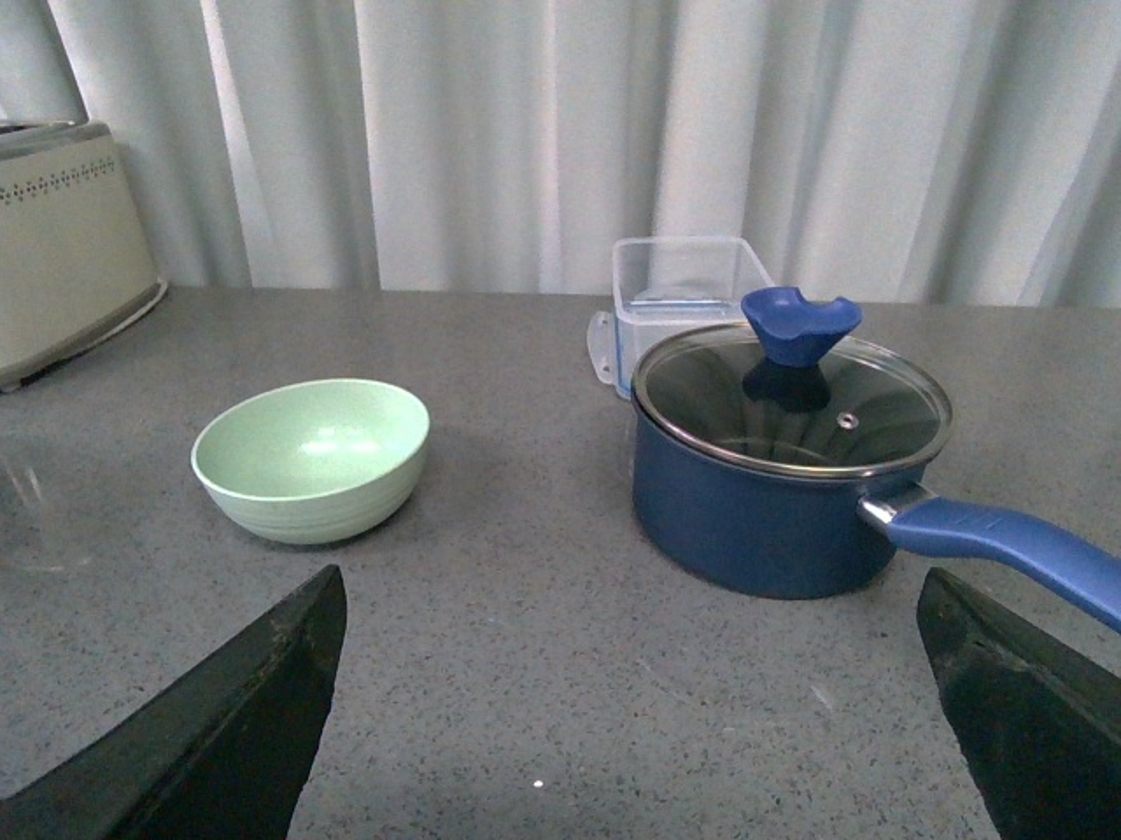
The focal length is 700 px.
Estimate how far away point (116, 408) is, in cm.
55.2
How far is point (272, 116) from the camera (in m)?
0.687
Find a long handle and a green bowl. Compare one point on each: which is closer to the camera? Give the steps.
Long handle: pixel (923, 524), depth ≈ 30.0 cm
Green bowl: pixel (309, 462), depth ≈ 46.1 cm
Comparison: 30.0 < 46.1
Closer to the camera: long handle
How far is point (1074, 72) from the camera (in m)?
0.630
